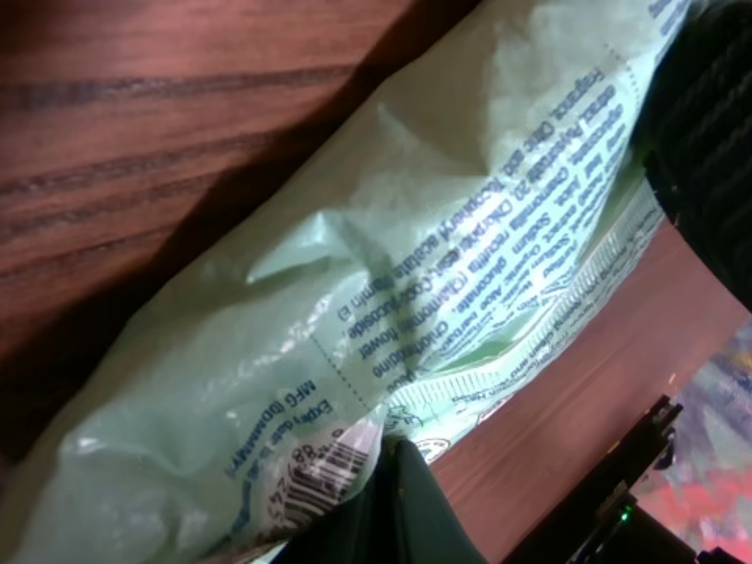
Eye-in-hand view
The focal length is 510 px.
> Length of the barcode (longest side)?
around 1.2 cm
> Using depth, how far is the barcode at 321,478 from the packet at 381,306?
They're about 2.4 cm apart.
